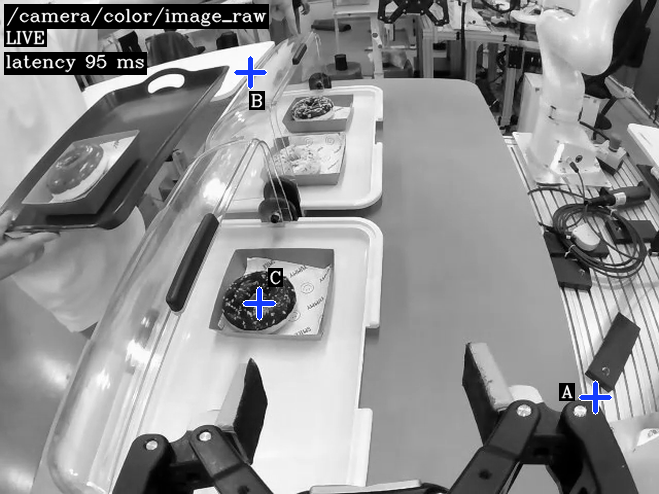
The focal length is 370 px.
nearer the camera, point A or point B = point A
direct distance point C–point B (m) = 1.03
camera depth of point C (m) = 0.45
